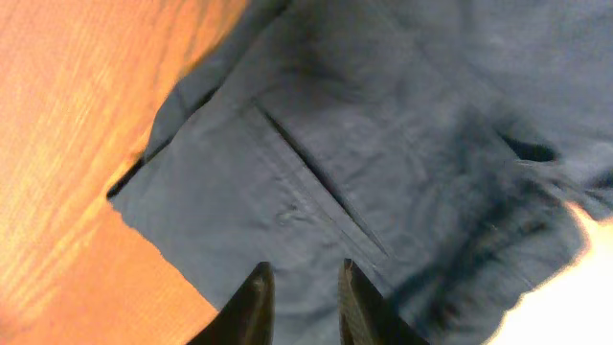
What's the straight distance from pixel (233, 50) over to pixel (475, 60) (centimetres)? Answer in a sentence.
Pixel (475, 60) lies at a distance from pixel (233, 50) of about 17.3 centimetres.
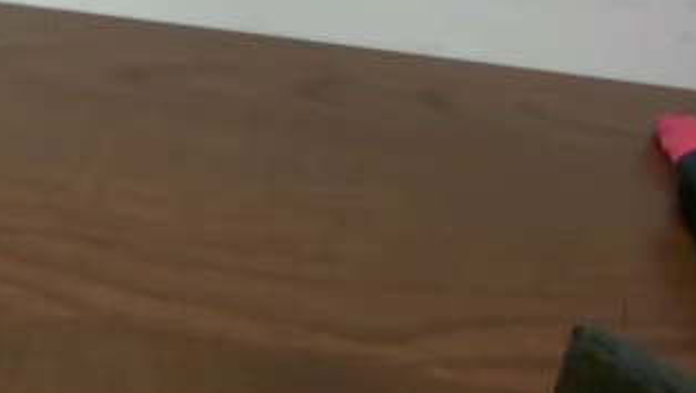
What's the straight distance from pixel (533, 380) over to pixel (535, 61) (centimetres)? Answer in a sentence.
Pixel (535, 61) lies at a distance from pixel (533, 380) of about 34.7 centimetres.
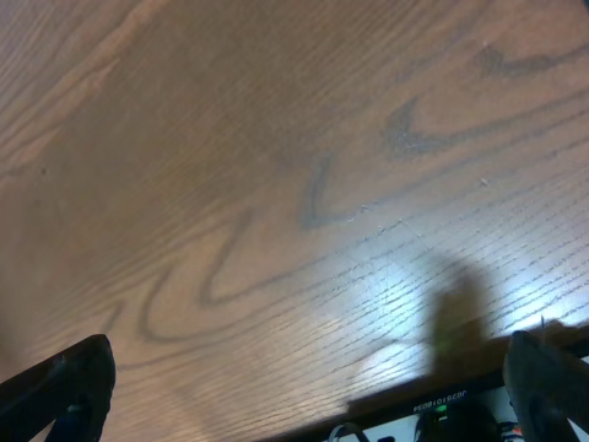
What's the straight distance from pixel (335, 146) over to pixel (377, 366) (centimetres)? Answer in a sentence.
Pixel (377, 366) lies at a distance from pixel (335, 146) of about 18.8 centimetres.
